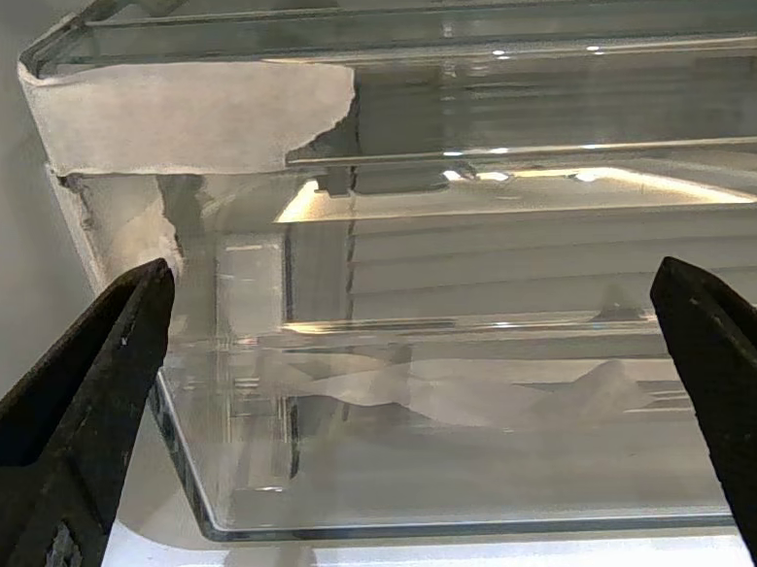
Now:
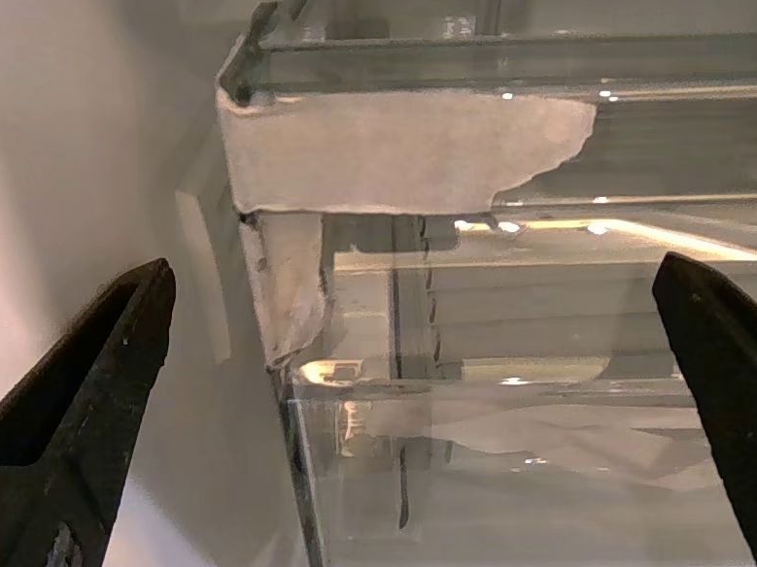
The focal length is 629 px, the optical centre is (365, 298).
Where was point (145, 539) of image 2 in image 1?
hidden
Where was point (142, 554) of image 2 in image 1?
hidden
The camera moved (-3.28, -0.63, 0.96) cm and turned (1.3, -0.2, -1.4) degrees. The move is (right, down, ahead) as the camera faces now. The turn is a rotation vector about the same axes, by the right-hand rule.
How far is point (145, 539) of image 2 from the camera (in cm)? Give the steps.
Same point in image 1: hidden, so can't triangulate
Estimated depth ≈ 13.2 cm
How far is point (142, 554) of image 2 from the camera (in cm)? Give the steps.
Same point in image 1: hidden, so can't triangulate
Estimated depth ≈ 13.3 cm
